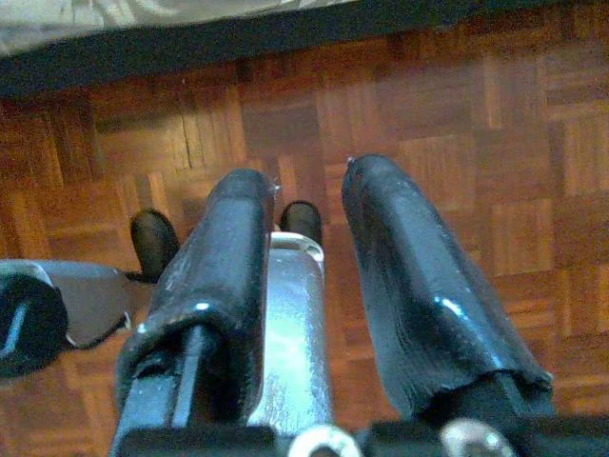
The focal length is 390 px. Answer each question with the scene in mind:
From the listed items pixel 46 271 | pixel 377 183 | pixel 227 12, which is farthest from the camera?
pixel 227 12

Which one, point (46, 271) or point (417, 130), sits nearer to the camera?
point (46, 271)

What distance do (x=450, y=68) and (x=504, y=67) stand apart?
0.310 ft

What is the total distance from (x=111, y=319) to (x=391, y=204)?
1.434ft

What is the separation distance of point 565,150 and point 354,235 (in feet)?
2.47

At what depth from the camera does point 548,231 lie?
69.1 centimetres

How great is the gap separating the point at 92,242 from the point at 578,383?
3.188ft

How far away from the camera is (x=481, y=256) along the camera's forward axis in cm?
70.0

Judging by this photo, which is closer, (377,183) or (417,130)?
(377,183)

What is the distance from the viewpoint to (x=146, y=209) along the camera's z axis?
27.12 inches

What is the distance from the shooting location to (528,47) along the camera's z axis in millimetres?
643

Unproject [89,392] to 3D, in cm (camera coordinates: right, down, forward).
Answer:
(-43.4, 34.3, 76.5)

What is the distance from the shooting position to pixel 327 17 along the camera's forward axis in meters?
0.56

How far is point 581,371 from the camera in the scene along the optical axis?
72.6cm

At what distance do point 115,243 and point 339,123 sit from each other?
469 millimetres

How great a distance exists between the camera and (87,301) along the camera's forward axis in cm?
38.1

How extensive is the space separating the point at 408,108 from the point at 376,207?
644 mm

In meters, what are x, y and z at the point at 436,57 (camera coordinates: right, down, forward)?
(0.230, -0.287, 0.647)

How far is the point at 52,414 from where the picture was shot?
0.78 meters

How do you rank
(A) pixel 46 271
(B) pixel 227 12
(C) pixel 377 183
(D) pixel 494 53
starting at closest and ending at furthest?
1. (C) pixel 377 183
2. (A) pixel 46 271
3. (B) pixel 227 12
4. (D) pixel 494 53

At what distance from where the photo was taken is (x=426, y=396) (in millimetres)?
64

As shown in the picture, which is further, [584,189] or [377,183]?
[584,189]

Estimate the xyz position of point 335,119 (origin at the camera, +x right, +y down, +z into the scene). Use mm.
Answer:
(57, -185, 667)
